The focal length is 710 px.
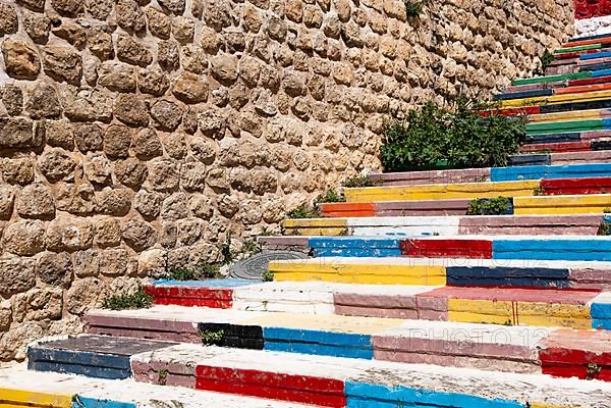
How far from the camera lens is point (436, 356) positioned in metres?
3.03

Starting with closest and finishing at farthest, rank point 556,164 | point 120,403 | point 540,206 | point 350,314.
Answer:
point 120,403, point 350,314, point 540,206, point 556,164

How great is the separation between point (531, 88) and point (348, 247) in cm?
471

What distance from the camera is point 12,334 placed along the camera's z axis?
3639 millimetres

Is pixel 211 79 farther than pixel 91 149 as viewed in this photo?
Yes

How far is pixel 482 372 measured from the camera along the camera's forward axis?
2885 mm

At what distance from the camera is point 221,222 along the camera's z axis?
16.1 feet

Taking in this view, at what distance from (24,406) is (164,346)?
70 cm

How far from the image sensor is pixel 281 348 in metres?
3.42

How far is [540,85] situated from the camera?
27.4 ft

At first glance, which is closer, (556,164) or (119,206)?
(119,206)

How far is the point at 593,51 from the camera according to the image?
31.4 feet

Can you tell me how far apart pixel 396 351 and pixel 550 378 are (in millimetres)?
659

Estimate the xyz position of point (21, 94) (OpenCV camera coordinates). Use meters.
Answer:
(-1.48, -0.57, 3.73)

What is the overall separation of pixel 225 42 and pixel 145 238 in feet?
5.04

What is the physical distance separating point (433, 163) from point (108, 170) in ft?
9.96

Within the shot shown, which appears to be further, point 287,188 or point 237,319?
point 287,188

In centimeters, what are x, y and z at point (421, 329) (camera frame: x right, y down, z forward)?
(52, 57, 321)

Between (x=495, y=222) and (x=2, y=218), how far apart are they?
9.68ft

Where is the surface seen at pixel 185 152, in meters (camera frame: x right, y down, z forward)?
(-0.78, -0.34, 4.66)

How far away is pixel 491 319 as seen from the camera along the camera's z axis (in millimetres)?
3285

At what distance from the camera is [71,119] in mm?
3975

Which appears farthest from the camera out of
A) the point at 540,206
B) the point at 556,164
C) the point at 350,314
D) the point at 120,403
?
the point at 556,164
